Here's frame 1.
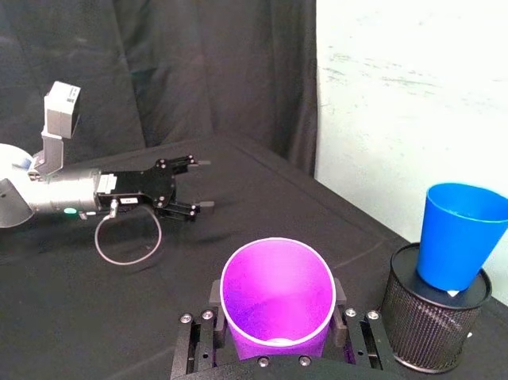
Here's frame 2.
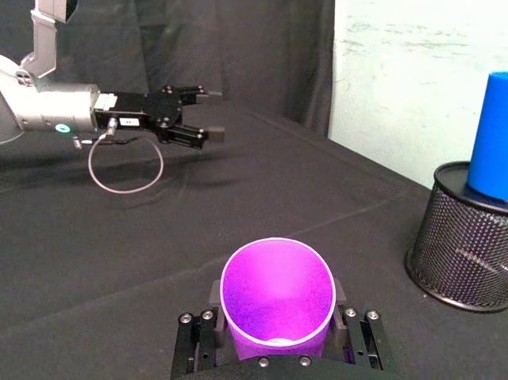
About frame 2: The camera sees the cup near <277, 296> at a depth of 17.4 centimeters.
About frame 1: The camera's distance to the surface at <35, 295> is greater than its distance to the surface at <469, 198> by 12.8 centimeters.
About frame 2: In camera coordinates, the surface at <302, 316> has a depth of 17.4 centimeters.
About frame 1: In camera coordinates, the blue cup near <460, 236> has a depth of 23.7 centimeters.
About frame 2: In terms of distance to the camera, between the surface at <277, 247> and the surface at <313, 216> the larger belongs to the surface at <313, 216>.
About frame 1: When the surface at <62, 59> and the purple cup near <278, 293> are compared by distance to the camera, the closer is the purple cup near <278, 293>.
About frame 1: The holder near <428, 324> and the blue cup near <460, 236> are 9.1 centimeters apart.
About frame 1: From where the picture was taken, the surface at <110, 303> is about 39.1 centimeters away.
